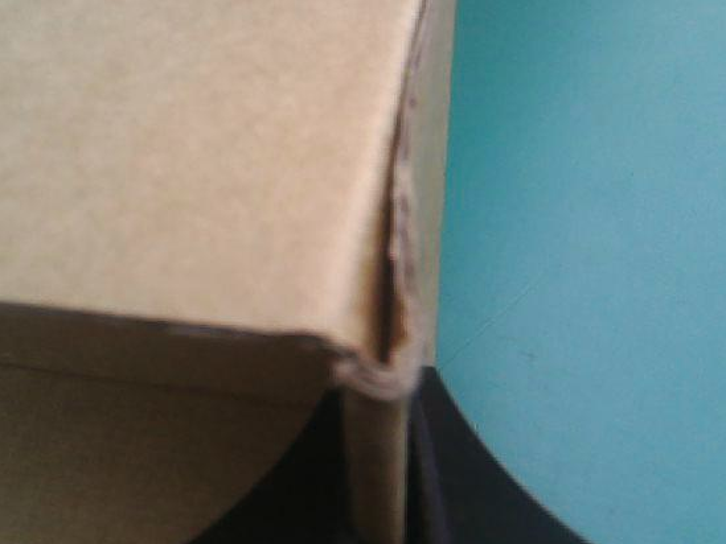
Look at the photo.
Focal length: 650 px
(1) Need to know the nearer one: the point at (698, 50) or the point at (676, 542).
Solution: The point at (676, 542)
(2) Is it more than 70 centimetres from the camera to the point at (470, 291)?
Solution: No
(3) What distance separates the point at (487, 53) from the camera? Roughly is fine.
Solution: About 33 centimetres
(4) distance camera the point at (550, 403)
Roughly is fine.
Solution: About 24 centimetres
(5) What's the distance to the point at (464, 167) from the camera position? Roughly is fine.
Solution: About 30 centimetres
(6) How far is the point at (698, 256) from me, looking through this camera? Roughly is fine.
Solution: About 26 centimetres
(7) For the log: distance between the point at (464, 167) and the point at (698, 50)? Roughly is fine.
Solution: About 13 centimetres
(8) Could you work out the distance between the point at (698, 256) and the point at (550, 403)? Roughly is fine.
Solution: About 9 centimetres
